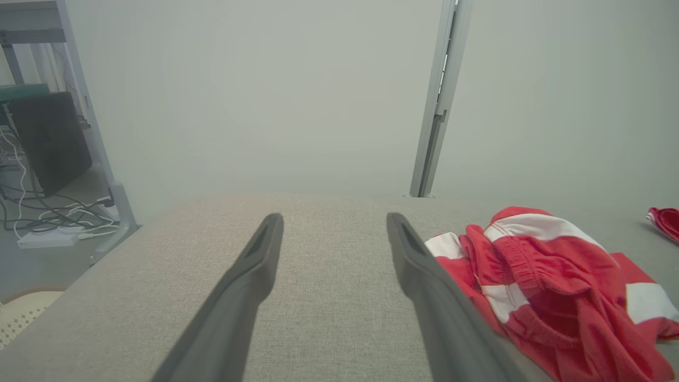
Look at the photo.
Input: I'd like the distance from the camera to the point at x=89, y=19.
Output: 24.4 inches
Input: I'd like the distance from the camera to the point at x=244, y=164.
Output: 31.3 inches
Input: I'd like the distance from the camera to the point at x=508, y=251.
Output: 9.3 inches
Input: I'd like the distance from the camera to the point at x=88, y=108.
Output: 28.2 inches
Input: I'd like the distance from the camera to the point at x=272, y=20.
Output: 25.0 inches
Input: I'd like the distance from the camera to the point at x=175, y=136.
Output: 29.8 inches
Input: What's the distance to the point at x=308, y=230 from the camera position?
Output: 14.5 inches
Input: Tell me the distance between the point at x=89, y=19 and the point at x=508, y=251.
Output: 40.4 inches
